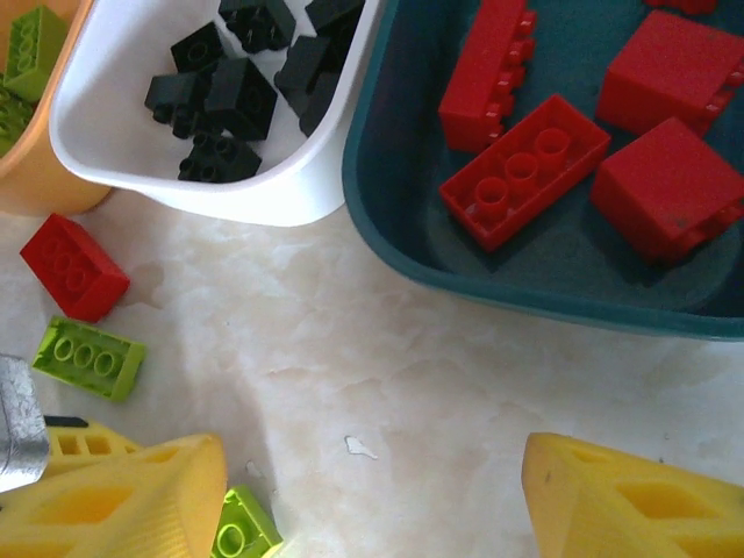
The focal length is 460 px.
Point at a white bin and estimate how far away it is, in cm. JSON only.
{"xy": [107, 138], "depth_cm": 24.5}
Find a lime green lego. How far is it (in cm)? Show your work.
Position in the image: (97, 360)
Endpoints: (78, 386), (99, 330)
Span in pixels = √((99 − 78)² + (386 − 330)²) = 60 px
Actual span ≈ 3.2 cm
Depth = focal length × actual span / span in pixels = 460 × 3.2 / 60 = 24.5 cm
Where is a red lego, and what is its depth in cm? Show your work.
Position in the image: (556, 145)
Endpoints: (461, 223), (588, 120)
Span in pixels = √((588 − 461)² + (223 − 120)²) = 164 px
Actual span ≈ 6.5 cm
Depth = focal length × actual span / span in pixels = 460 × 6.5 / 164 = 18.2 cm
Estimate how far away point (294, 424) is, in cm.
21.3
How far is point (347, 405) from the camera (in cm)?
20.9
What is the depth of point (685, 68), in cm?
17.0
